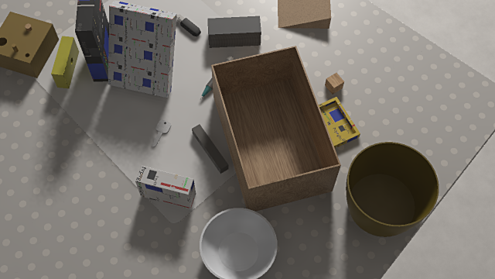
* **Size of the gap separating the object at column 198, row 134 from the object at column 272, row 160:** 10 mm
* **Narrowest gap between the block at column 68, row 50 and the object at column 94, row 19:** 29 mm
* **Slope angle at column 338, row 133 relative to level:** 0°
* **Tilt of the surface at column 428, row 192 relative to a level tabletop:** 82°
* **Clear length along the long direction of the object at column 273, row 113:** 214 mm
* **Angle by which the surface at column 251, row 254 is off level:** 1°
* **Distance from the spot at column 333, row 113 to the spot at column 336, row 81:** 55 mm
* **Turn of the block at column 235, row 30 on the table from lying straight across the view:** 4°
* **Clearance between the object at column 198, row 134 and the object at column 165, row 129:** 38 mm
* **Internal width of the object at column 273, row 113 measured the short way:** 137 mm
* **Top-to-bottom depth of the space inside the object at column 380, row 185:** 87 mm
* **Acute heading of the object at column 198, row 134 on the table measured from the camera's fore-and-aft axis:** 34°
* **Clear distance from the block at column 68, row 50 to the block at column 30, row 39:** 25 mm
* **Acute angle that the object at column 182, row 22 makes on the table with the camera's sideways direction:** 43°
